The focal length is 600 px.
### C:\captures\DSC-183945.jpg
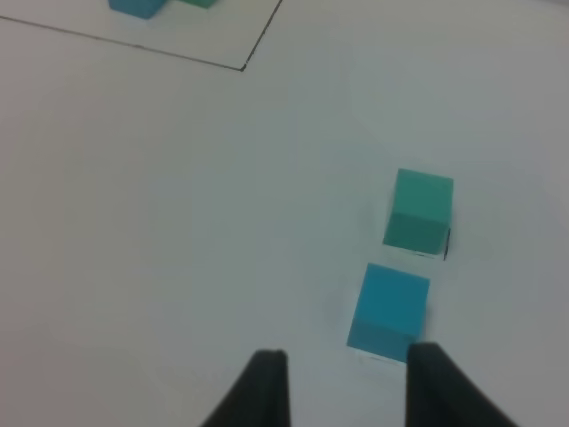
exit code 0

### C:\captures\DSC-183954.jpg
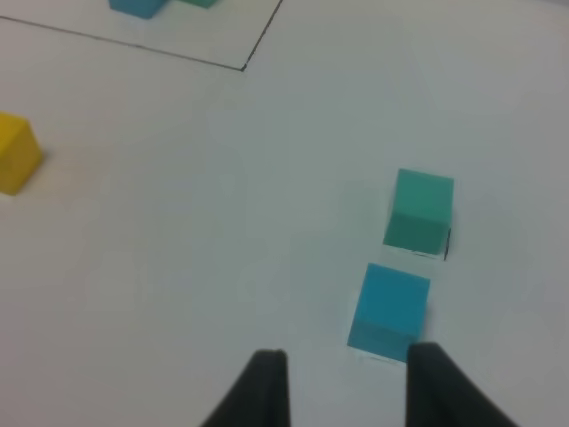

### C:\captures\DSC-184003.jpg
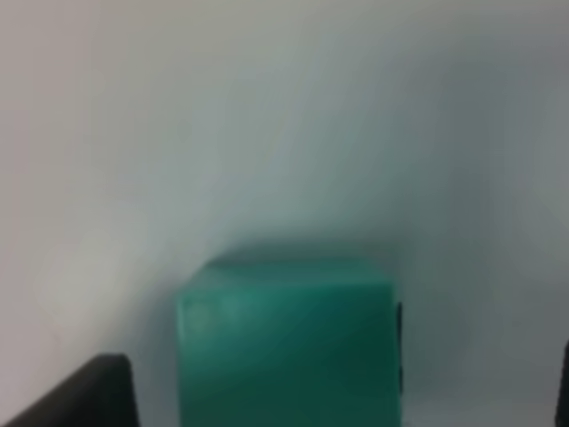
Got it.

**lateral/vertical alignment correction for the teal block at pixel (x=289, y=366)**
10 mm to the left; 10 mm up

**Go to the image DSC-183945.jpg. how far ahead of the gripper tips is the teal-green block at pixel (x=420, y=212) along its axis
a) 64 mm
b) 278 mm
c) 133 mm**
b)

